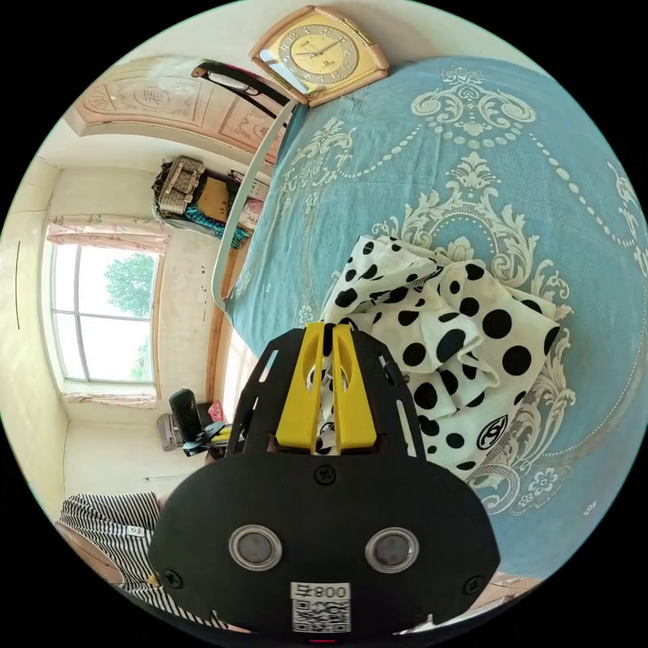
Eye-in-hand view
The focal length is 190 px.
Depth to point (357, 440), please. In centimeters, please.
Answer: I'd say 6 cm.
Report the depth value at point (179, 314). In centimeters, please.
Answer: 249 cm, roughly.
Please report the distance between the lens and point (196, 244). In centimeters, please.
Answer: About 221 cm.
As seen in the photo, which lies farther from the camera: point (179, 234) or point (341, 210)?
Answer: The farther one is point (179, 234).
